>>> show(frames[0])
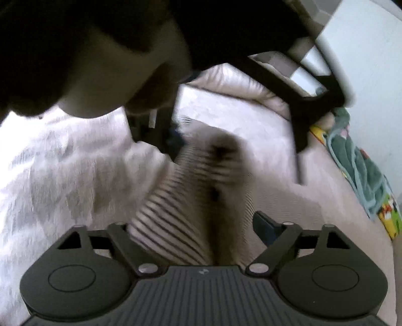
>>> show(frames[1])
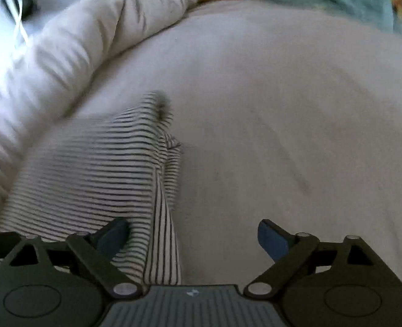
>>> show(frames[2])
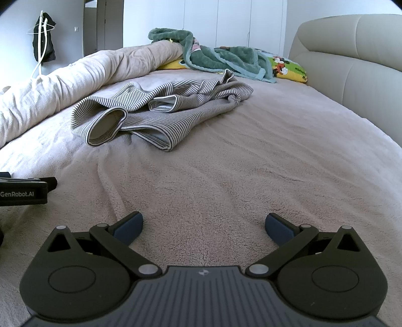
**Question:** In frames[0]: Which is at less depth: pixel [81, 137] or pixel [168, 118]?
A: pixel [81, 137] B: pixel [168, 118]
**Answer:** B

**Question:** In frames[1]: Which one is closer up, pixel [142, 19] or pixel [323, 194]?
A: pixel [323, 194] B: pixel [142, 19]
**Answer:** A

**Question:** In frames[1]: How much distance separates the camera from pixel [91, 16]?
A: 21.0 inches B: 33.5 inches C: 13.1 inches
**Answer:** C

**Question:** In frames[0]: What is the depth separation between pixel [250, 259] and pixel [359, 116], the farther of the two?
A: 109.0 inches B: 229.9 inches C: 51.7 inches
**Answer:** C

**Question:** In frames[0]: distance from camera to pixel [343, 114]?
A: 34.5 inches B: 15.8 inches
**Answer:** A

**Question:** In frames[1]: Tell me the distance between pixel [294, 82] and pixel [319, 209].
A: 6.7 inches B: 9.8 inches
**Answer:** A

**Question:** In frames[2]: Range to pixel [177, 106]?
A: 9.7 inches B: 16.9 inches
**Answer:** B

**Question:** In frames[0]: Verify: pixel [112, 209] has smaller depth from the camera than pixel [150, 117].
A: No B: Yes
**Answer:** A

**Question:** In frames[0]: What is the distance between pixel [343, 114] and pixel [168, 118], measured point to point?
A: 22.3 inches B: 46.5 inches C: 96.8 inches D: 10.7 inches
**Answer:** B

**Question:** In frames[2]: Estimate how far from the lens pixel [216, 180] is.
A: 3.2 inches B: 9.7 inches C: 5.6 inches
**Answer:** B

